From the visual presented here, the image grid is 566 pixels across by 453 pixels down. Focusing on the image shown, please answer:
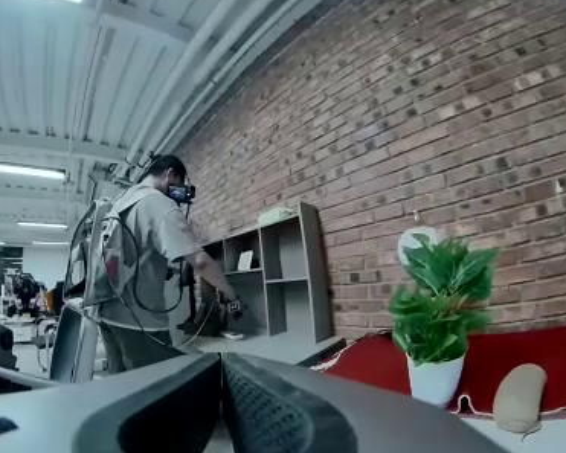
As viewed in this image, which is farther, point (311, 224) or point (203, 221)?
point (203, 221)

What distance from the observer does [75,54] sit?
3.879 feet

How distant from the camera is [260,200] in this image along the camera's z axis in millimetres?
1390

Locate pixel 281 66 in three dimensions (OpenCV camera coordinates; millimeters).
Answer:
(35, -1023, 1348)

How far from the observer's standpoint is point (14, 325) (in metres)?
1.953

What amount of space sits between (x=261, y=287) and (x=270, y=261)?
21.6cm

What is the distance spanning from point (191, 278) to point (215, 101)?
4.978 ft

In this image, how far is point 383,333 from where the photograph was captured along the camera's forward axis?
2.605 ft

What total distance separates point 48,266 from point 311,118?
5.295 metres

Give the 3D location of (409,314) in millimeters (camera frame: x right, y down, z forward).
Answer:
(214, 140, 363)

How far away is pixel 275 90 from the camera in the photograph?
136.8cm

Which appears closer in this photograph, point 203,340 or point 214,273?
point 214,273

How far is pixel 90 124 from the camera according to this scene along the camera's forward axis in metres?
1.989

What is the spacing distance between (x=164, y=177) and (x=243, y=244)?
24.62 inches

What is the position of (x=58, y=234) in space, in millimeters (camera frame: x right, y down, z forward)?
(-4197, 95, 3064)

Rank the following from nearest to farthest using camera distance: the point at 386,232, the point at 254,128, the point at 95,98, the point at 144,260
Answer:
the point at 144,260 → the point at 386,232 → the point at 254,128 → the point at 95,98

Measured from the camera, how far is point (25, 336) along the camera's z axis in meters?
2.030

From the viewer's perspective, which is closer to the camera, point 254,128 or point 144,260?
point 144,260

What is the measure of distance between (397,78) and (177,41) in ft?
4.934

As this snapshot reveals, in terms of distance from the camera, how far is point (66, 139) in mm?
1996

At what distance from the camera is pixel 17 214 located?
99.20 inches

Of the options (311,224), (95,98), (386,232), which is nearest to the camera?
(386,232)

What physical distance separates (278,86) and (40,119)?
2.676m
